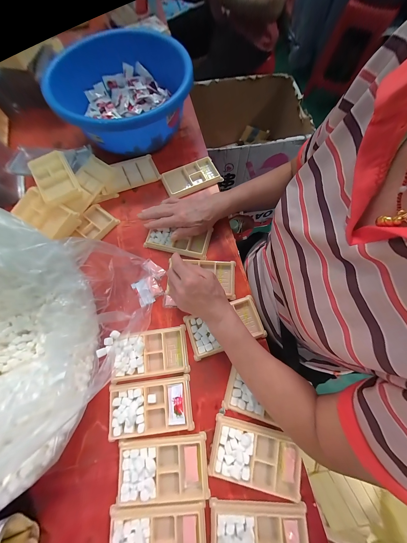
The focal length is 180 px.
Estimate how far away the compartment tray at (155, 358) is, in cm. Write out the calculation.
Edge pixels: (111, 379), (190, 367)
True span: about 14.4 cm
Apparent span = sqrt((190 - 111)^2 + (379 - 367)^2) = 80 px
Distance = focal length * true span / apparent span = 180 * 14.4 / 80 = 32.4 cm
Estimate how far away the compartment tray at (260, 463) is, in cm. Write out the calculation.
Edge pixels: (212, 444), (301, 472)
True span: about 14.3 cm
Apparent span = sqrt((301 - 212)^2 + (472 - 444)^2) = 93 px
Distance = focal length * true span / apparent span = 180 * 14.3 / 93 = 27.7 cm
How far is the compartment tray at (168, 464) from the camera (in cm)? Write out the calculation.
Edge pixels: (118, 469), (207, 469)
True span: about 13.6 cm
Apparent span = 207 - 118 = 89 px
Distance = focal length * true span / apparent span = 180 * 13.6 / 89 = 27.5 cm
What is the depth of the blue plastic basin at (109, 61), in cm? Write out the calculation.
Edge pixels: (40, 85), (192, 85)
True span: about 36.8 cm
Apparent span = 192 - 40 = 152 px
Distance = focal length * true span / apparent span = 180 * 36.8 / 152 = 43.6 cm
